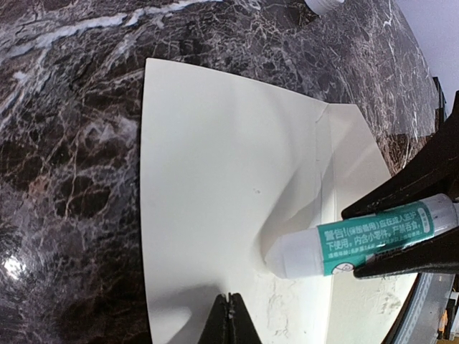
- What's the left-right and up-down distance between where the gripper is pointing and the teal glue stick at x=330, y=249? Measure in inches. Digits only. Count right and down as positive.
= [1.6, -0.9]
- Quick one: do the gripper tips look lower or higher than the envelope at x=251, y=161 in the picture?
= lower
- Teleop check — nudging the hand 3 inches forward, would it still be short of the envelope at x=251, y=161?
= no
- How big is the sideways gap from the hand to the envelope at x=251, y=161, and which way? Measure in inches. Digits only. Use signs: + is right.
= 0.4
